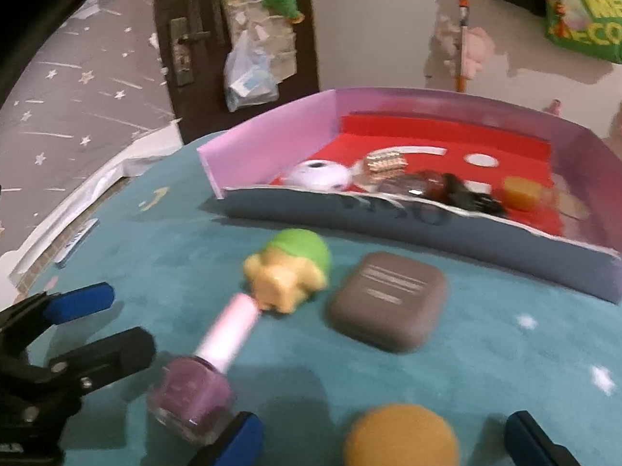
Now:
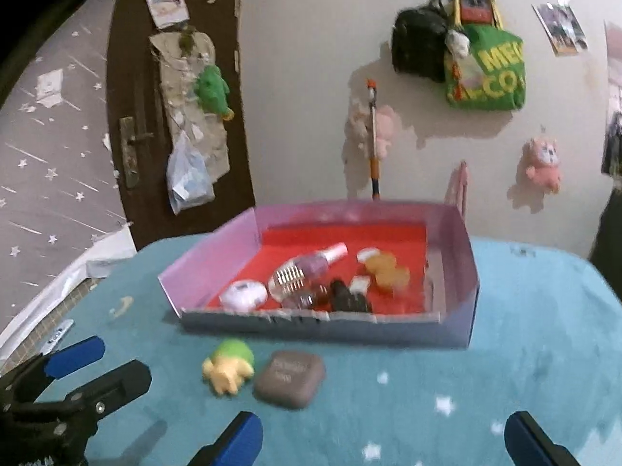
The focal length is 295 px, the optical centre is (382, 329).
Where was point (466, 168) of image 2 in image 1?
[559, 108]
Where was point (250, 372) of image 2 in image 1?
[320, 283]
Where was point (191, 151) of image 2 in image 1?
[254, 49]
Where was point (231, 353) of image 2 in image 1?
[294, 251]
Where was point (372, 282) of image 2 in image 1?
[496, 191]
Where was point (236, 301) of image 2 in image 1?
[309, 181]
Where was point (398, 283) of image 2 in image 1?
[536, 197]
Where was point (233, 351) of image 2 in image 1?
[297, 247]
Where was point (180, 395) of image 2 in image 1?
[206, 308]
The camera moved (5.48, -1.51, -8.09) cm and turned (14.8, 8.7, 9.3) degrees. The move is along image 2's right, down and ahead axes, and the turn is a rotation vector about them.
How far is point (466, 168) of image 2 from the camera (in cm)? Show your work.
Match in image 1: (559, 108)
Lens distortion: too large to triangulate
Depth by eye: about 109.6 cm
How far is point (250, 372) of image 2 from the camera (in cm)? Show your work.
Match in image 1: (320, 283)
Lens distortion: too large to triangulate
Depth by eye: about 21.5 cm
